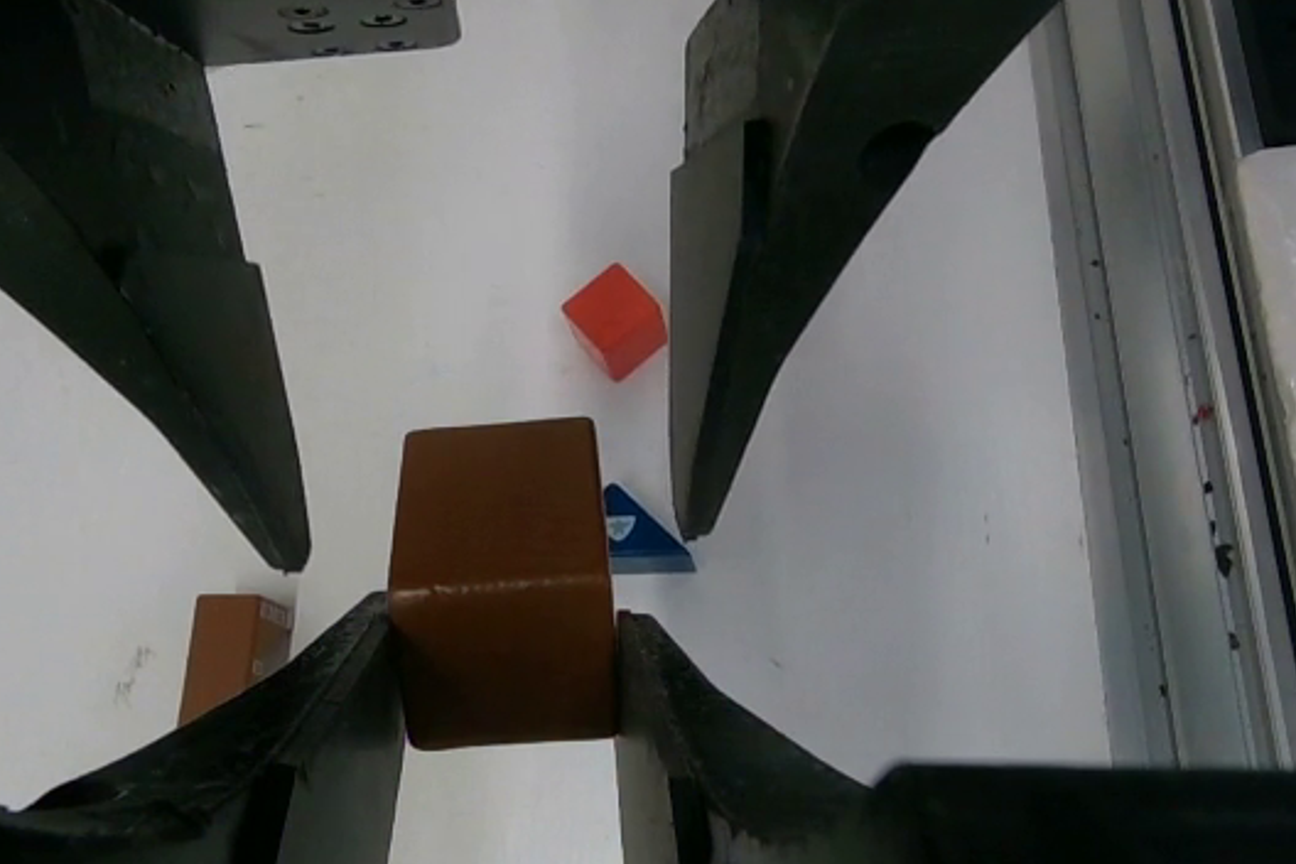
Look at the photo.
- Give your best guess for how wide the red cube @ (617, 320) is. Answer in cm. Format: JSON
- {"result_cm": 3.2}
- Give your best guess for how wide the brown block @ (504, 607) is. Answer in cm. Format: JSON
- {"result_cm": 2.9}
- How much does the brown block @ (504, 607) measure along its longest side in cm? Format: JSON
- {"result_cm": 4.8}
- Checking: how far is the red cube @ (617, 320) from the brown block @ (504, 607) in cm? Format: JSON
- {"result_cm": 26.9}
